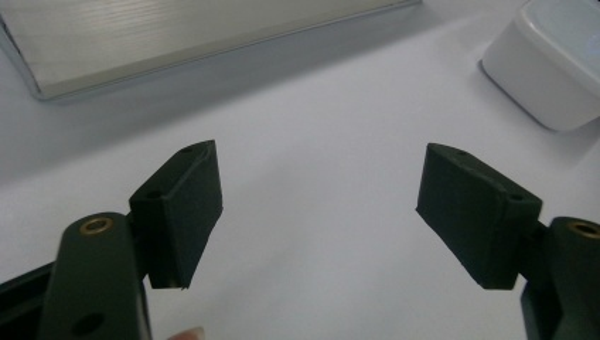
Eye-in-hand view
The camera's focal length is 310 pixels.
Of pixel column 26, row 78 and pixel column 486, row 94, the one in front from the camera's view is pixel column 26, row 78.
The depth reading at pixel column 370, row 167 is 22.4cm.
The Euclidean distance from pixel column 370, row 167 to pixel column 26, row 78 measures 22.5cm.
